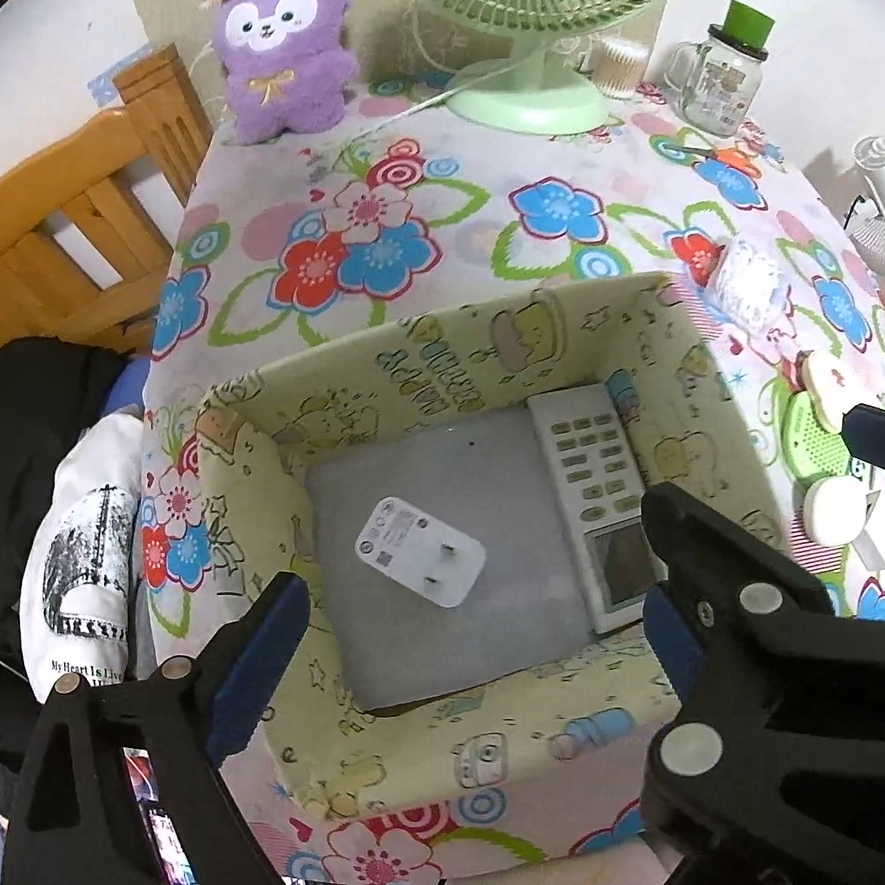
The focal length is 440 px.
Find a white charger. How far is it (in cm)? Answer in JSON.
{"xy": [420, 551], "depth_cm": 16.0}
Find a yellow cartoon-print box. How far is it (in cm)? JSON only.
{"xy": [440, 749], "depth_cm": 12.1}
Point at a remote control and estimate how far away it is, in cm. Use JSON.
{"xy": [593, 500], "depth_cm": 20.3}
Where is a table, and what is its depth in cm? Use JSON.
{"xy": [397, 172], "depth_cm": 30.6}
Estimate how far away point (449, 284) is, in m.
0.271
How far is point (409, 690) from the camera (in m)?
0.194
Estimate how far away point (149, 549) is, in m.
0.215
